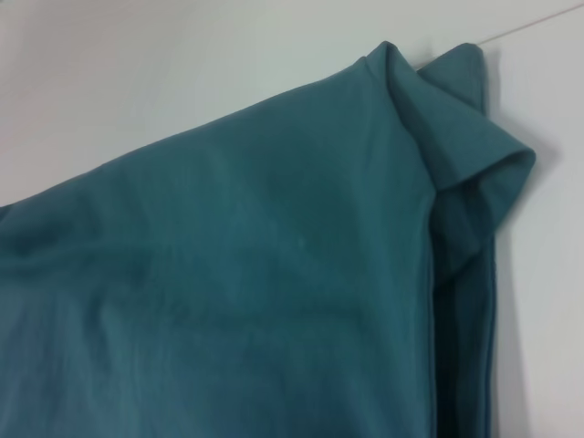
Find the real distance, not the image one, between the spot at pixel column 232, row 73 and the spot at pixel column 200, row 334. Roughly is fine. approx. 0.23 m
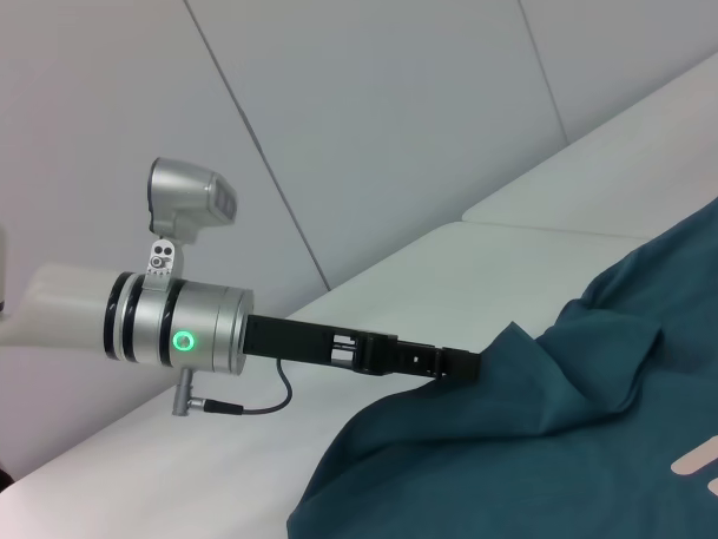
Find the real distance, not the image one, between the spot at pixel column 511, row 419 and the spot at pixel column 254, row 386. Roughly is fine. approx. 0.31 m
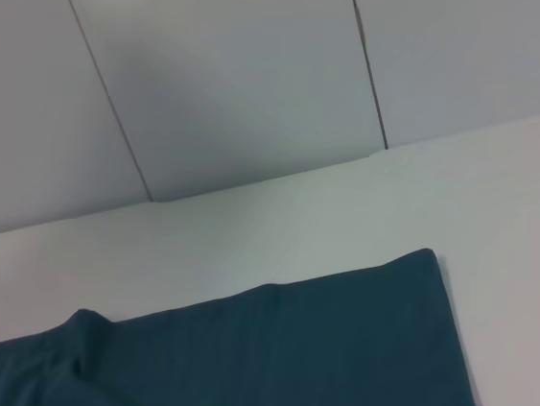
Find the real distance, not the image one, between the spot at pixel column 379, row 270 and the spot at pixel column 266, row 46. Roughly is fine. approx. 0.39 m
